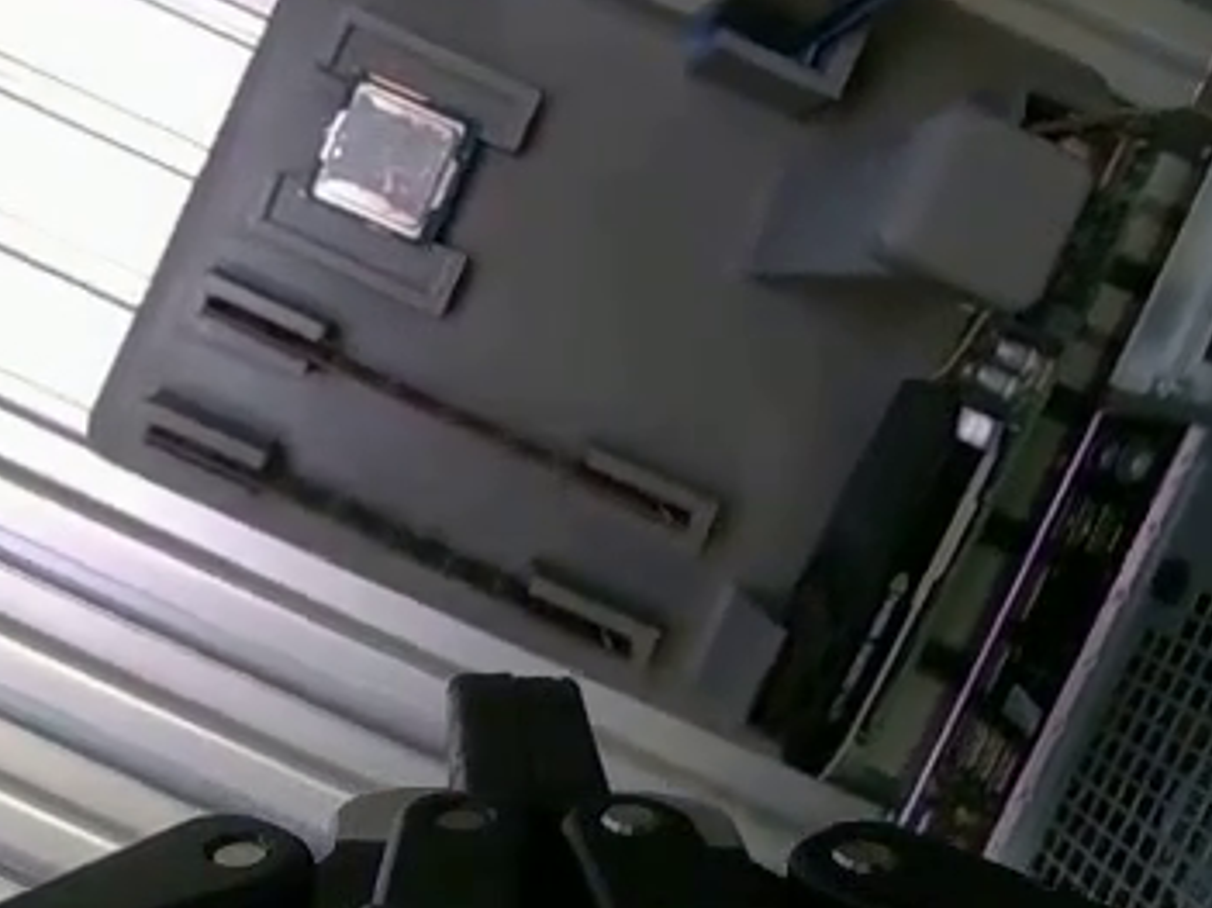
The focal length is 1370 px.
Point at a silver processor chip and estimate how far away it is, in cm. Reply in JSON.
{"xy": [391, 160], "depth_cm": 35.3}
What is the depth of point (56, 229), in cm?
37.2
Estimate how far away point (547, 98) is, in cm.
36.4
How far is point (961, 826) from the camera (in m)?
0.333
